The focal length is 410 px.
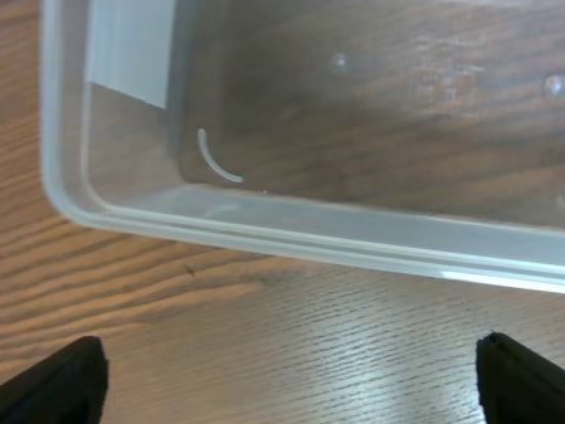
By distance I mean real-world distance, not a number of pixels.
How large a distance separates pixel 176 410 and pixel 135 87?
0.649 feet

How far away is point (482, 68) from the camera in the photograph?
0.722ft

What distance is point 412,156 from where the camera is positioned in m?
0.228

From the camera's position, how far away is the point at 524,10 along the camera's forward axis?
0.707 feet

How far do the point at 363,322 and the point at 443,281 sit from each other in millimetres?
53

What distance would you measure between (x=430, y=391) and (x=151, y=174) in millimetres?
210

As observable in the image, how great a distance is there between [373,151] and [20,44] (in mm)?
219

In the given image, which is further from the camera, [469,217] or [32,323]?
[32,323]

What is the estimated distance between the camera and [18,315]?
0.868 feet

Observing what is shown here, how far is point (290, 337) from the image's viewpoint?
24.5 cm

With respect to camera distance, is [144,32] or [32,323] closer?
[144,32]

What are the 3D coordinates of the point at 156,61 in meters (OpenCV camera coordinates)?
(-0.073, -0.088, 0.243)

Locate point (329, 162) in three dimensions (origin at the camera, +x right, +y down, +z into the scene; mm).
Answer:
(27, -28, 234)

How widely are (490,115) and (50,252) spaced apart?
0.895 ft

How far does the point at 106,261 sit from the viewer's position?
0.836ft

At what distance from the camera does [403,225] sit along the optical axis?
232 millimetres

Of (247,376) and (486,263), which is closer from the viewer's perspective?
(486,263)

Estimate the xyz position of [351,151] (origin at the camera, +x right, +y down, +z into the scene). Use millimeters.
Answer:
(40, -35, 232)

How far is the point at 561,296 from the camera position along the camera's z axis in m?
0.224

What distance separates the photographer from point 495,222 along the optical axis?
0.740 feet

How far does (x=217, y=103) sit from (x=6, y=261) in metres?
0.164
